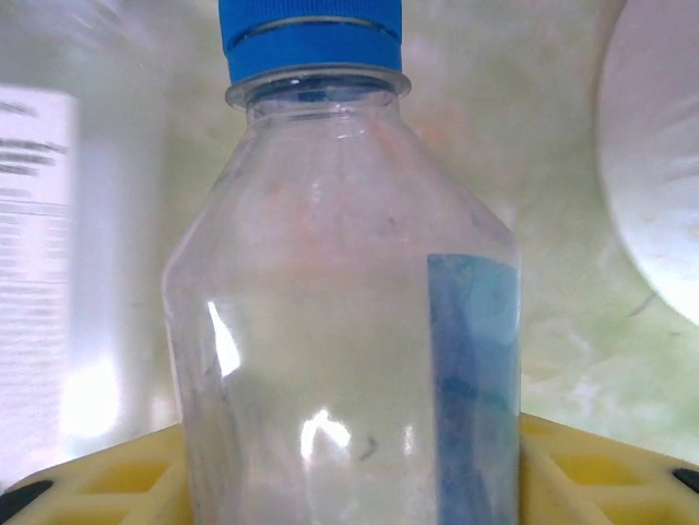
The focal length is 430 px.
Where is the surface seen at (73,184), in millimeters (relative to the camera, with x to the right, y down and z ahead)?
(-113, -32, 171)

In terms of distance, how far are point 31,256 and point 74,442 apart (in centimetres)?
10.2

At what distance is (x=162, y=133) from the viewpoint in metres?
0.174

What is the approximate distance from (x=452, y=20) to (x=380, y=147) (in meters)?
0.149

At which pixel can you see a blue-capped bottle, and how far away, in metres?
(328, 328), 0.060 metres

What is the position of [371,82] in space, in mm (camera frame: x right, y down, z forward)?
(3, -30, 71)

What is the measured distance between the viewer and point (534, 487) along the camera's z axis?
0.211ft

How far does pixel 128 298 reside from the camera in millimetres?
177

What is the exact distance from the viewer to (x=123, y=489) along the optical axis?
2.76 inches

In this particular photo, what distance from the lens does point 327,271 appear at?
61 millimetres

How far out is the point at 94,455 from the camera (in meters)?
0.072

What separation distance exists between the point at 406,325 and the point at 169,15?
175 mm

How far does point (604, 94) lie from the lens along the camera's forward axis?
0.619 feet

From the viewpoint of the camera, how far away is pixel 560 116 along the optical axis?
7.62 inches

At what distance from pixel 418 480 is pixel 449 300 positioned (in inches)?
1.03

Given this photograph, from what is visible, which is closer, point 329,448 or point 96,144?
point 329,448

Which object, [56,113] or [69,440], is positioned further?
[69,440]
